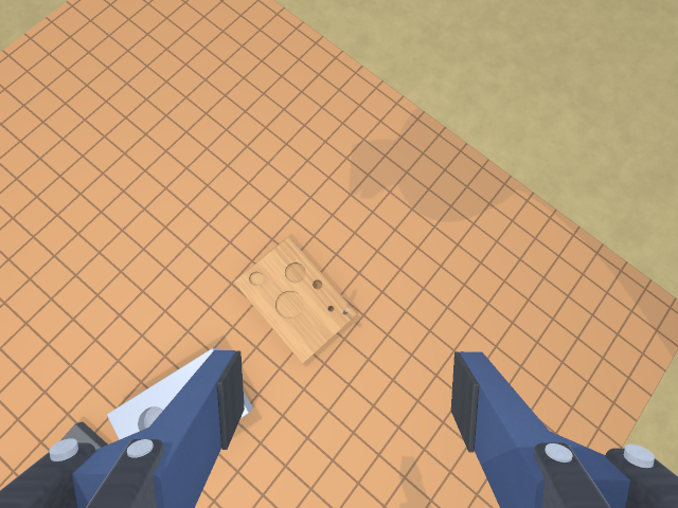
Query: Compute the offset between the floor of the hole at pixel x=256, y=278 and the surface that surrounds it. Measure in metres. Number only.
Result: 0.004
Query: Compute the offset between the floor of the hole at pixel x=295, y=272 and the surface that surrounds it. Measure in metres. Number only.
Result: 0.005
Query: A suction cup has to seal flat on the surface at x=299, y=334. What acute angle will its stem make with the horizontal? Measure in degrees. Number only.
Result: 90
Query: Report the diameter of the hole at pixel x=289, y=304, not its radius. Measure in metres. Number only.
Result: 0.028
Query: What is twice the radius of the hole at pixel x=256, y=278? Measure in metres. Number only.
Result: 0.015
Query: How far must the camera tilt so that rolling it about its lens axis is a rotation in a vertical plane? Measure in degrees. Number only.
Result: 76
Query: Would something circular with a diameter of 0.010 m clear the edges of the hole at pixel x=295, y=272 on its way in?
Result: yes
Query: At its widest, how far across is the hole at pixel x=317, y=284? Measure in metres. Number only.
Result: 0.010
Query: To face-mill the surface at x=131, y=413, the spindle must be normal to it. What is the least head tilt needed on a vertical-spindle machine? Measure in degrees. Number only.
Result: 0
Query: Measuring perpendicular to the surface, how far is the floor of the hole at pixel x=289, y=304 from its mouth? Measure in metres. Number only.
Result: 0.004
